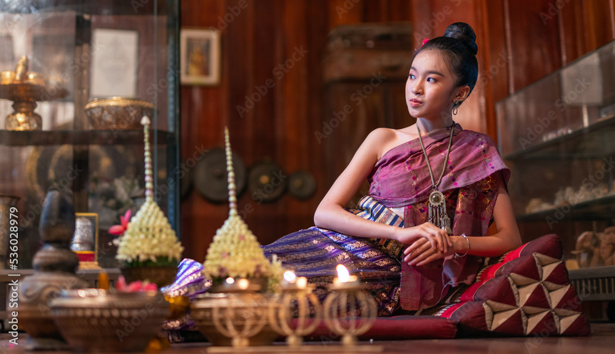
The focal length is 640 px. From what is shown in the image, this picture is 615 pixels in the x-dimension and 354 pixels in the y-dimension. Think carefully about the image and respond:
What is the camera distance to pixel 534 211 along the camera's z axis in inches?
139

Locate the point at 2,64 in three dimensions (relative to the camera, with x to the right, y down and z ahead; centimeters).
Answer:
(-159, -59, 333)

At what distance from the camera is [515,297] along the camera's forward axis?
183cm

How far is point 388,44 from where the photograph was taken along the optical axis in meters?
5.79

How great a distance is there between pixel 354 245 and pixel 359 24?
406 centimetres

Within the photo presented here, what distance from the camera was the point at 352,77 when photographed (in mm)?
5715

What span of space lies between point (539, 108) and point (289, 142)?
2.75 m

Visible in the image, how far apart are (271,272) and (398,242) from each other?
36.3 inches

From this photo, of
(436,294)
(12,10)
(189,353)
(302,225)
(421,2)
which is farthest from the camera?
(302,225)

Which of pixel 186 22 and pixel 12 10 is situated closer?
pixel 12 10

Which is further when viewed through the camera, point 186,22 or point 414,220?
point 186,22

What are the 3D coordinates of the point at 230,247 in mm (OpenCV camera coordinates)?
(-153, 142, 1274)

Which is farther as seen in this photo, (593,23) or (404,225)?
(593,23)

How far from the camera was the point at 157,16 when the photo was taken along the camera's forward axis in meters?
3.62

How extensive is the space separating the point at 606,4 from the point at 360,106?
2.61 metres

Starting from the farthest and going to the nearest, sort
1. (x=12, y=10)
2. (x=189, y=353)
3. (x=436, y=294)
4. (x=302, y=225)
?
(x=302, y=225) → (x=12, y=10) → (x=436, y=294) → (x=189, y=353)

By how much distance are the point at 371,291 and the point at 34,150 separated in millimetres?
2123

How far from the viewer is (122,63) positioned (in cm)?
356

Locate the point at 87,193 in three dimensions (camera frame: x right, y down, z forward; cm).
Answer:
(-117, 9, 338)

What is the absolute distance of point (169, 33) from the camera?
3.65 meters

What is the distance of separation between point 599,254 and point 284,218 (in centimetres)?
307

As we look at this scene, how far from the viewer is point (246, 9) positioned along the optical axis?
5980 millimetres

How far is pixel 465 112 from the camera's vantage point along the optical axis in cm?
375
